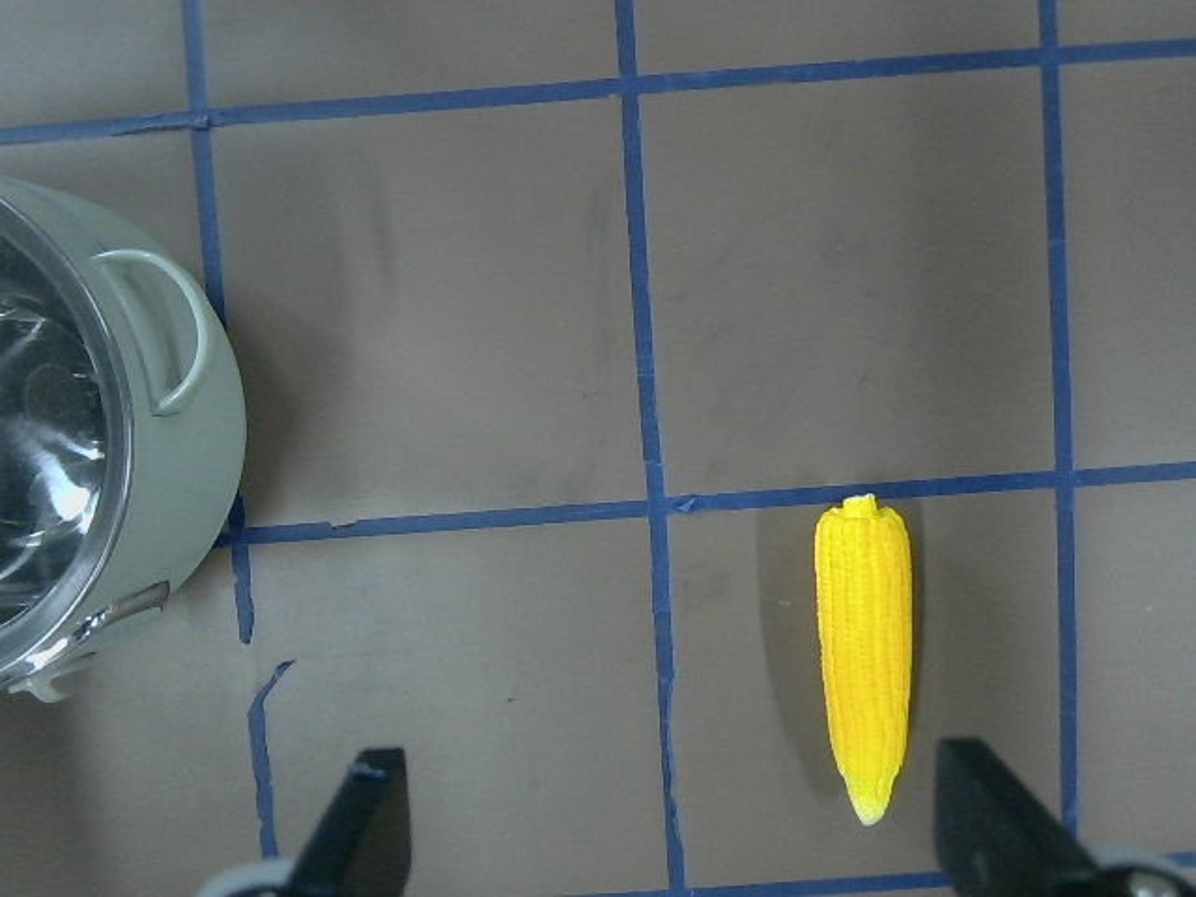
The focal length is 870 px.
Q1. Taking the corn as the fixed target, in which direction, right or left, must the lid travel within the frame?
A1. right

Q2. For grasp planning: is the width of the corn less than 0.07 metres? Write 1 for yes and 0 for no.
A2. 1

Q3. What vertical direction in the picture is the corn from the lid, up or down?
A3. down

